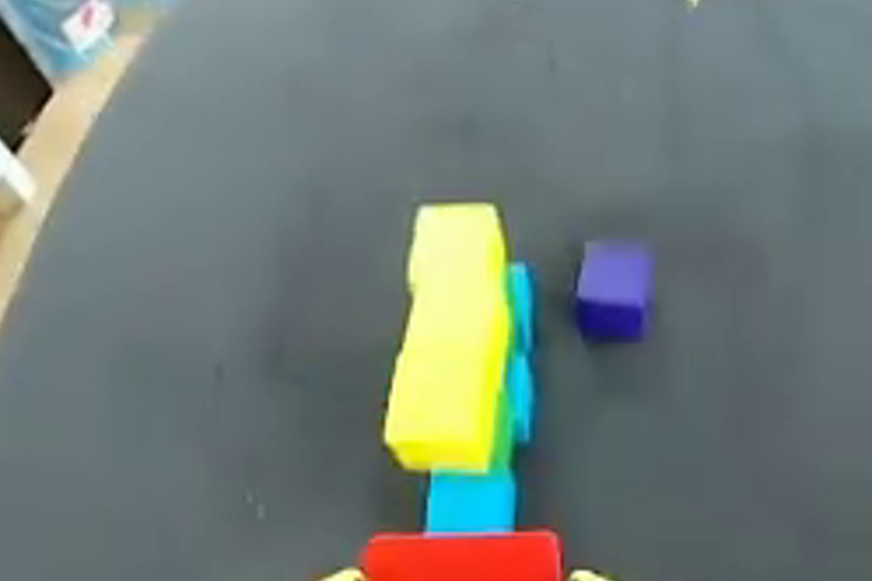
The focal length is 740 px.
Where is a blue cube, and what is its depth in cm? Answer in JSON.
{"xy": [467, 498], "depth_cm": 28.1}
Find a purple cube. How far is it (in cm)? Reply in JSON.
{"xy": [614, 271], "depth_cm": 32.3}
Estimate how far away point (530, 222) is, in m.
0.381
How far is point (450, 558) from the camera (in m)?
0.110
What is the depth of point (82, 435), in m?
0.363
